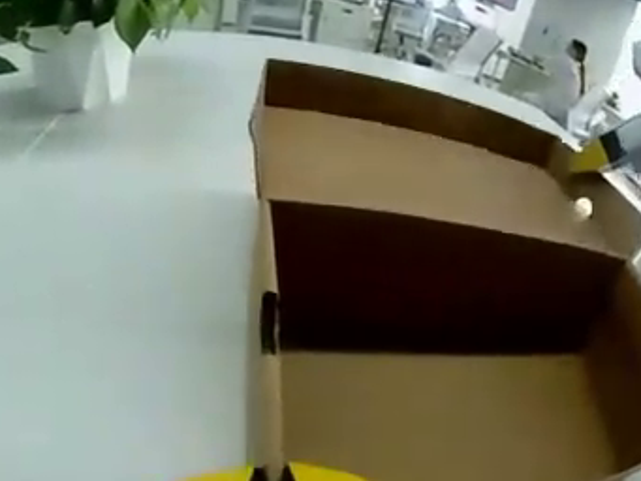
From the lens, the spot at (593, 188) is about 308 mm away.
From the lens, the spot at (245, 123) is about 476 mm away.
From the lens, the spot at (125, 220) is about 294 mm away.
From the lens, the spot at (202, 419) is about 189 mm away.
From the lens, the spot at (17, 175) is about 314 mm away.
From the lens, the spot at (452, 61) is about 2288 mm away.
